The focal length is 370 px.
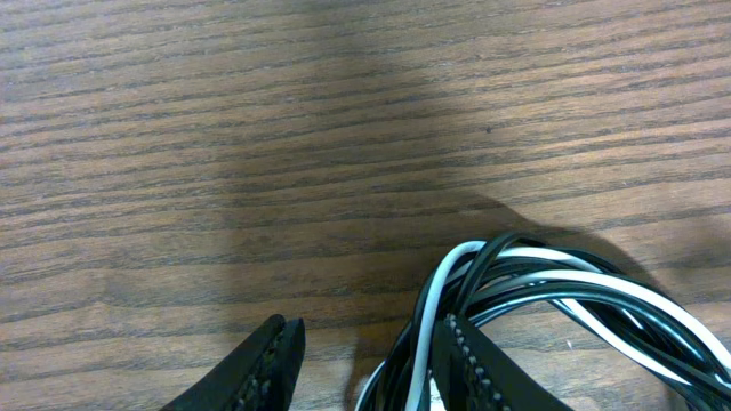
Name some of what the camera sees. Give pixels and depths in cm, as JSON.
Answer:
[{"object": "coil", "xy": [548, 284], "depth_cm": 10.2}]

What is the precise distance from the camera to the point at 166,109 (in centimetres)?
12.4

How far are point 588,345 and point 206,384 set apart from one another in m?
0.115

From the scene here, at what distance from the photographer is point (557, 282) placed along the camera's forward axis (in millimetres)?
102

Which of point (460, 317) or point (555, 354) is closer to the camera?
point (460, 317)

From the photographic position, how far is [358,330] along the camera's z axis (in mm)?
119

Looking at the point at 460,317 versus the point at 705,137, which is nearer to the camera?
the point at 460,317

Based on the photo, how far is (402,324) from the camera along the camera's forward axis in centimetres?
11.9

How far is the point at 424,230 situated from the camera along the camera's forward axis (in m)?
0.122

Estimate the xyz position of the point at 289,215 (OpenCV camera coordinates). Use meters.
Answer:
(-0.026, 0.003, 0.122)

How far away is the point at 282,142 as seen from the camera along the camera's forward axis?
0.123 metres

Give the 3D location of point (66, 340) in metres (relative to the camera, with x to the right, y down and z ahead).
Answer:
(-0.096, 0.043, 0.117)

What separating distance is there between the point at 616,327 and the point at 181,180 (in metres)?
0.141

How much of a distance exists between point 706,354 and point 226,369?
120mm

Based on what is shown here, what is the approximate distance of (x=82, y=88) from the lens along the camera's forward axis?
124 mm

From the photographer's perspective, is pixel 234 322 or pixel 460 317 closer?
pixel 460 317

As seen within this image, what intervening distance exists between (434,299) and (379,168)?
4.7 cm

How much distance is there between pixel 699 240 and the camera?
122 millimetres
